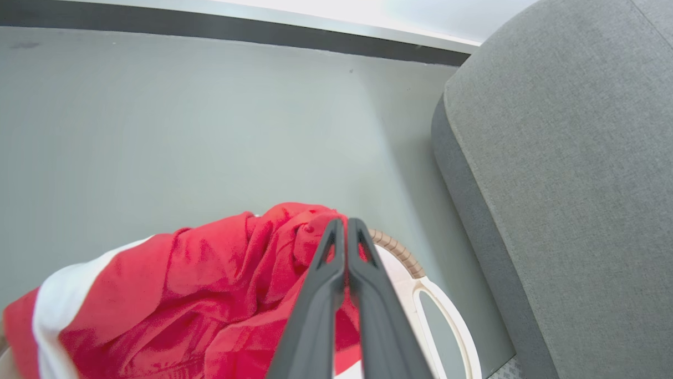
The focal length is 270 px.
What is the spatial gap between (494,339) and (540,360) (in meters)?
0.085

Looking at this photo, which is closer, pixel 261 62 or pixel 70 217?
pixel 70 217

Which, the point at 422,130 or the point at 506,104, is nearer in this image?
the point at 506,104

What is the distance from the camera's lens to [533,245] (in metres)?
0.317

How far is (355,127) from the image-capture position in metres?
0.487

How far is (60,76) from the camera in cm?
33.0

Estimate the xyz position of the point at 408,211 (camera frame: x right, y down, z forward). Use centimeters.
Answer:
(12.3, 3.8, 45.6)

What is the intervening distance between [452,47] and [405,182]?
0.373 m

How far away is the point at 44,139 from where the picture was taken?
296 millimetres

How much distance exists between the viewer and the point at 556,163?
288mm

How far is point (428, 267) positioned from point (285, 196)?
9.94 inches

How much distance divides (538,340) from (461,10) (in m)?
0.598

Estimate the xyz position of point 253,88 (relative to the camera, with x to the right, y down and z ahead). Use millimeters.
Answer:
(-131, -160, 436)

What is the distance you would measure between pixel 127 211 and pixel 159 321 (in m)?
0.211

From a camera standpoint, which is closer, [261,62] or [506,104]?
[506,104]

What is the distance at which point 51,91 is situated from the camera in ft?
1.047

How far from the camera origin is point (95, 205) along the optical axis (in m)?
0.291

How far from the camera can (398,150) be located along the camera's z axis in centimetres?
50.6

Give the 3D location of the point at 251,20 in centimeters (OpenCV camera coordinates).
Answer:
(-13.3, -26.6, 43.4)

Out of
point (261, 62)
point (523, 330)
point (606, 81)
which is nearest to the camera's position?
point (606, 81)

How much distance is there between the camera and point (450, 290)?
0.422 metres

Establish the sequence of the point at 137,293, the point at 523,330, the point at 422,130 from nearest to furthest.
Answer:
1. the point at 137,293
2. the point at 523,330
3. the point at 422,130

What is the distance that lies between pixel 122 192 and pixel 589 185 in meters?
0.506
